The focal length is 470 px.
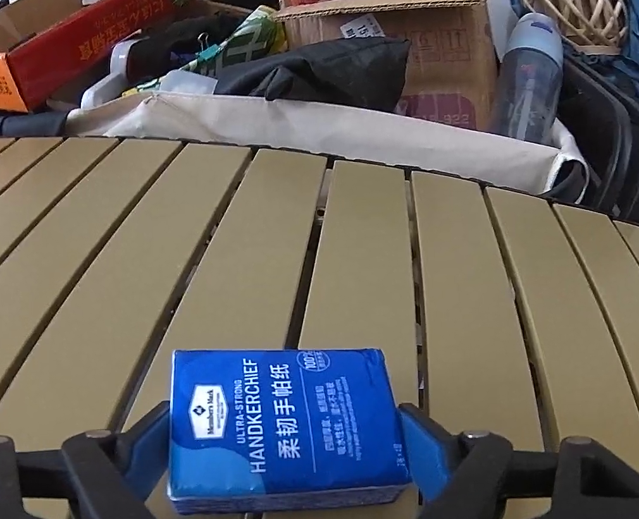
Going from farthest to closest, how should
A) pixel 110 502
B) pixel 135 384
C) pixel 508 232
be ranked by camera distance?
pixel 508 232 > pixel 135 384 > pixel 110 502

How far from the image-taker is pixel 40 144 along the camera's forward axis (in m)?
0.370

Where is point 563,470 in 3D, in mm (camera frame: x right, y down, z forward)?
(48, 39, 76)

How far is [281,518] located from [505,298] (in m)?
0.173

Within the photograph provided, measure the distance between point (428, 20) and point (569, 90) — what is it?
0.175m

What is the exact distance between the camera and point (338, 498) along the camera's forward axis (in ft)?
0.438

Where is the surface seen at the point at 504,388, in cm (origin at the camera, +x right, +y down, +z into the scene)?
(8.6, 5.8, 20.0)

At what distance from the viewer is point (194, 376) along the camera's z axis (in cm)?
14.7

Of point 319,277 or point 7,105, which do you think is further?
point 7,105

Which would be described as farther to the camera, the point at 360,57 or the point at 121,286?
the point at 360,57

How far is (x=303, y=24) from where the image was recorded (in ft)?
1.632

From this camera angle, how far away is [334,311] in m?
0.230

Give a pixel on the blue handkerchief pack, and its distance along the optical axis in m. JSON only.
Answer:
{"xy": [283, 428], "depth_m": 0.138}

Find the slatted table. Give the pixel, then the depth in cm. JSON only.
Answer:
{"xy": [38, 277], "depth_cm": 23.0}

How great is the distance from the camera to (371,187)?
33.6 centimetres

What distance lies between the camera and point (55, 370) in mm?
182

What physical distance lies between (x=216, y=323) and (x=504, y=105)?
0.395m

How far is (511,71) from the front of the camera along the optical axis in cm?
46.1

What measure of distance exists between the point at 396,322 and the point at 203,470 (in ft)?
0.420
